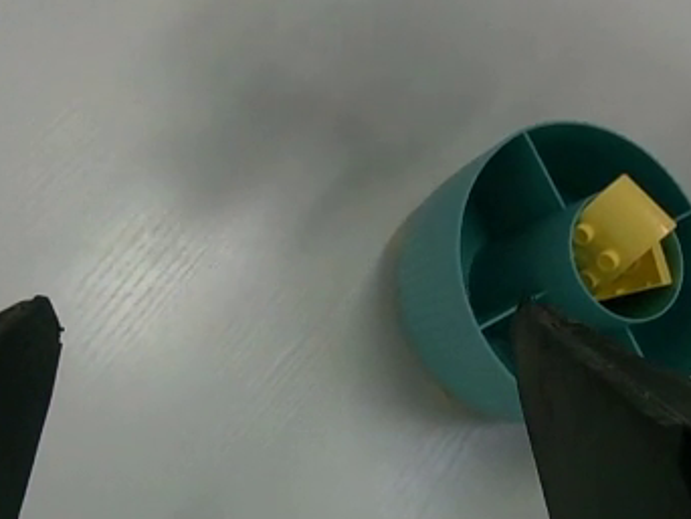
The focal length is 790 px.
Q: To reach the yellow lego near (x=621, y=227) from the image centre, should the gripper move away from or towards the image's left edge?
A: away from
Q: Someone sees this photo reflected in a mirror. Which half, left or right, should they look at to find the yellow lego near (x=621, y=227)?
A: left
